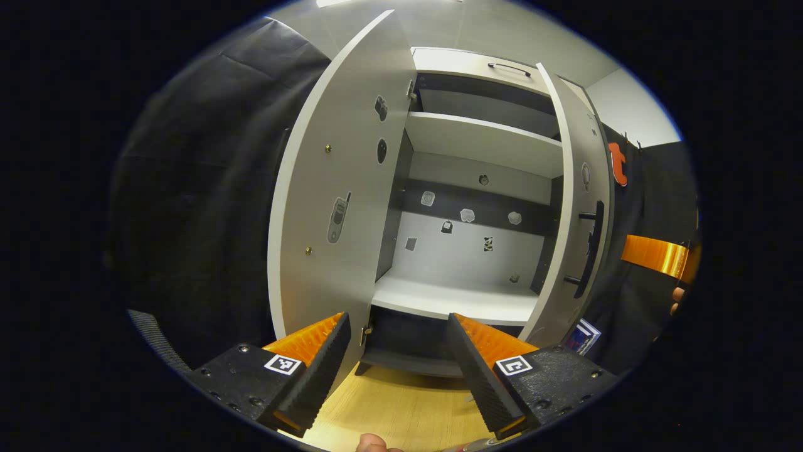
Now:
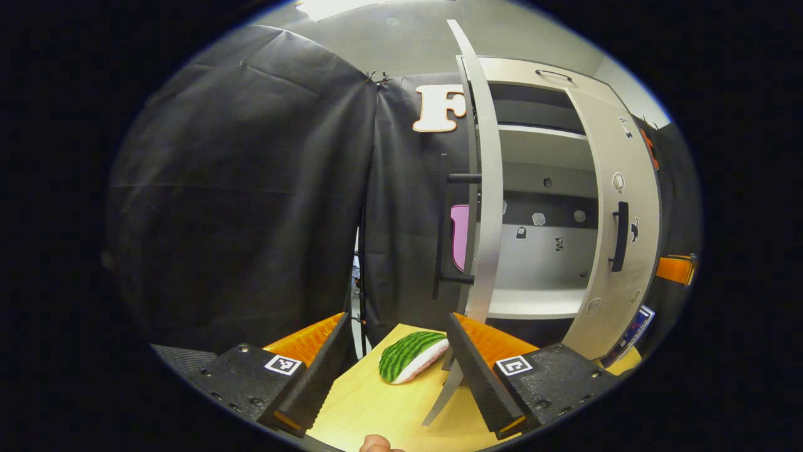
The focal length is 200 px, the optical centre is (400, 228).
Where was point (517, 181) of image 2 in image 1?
[451, 175]
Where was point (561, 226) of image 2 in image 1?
[492, 226]
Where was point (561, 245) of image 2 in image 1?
[490, 245]
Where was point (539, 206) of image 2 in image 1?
[470, 203]
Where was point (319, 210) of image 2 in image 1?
[250, 187]
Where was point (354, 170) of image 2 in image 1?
hidden
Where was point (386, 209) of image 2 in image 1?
hidden
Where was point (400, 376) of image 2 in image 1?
hidden
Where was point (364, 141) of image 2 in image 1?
hidden
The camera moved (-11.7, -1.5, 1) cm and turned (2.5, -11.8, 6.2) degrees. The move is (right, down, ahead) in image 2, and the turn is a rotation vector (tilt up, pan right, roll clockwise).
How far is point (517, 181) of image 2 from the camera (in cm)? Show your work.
Match in image 1: (451, 175)
Lens distortion: too large to triangulate
Estimated depth ≈ 52.9 cm
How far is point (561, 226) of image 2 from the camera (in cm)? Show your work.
Match in image 1: (492, 226)
Lens distortion: too large to triangulate
Estimated depth ≈ 47.8 cm
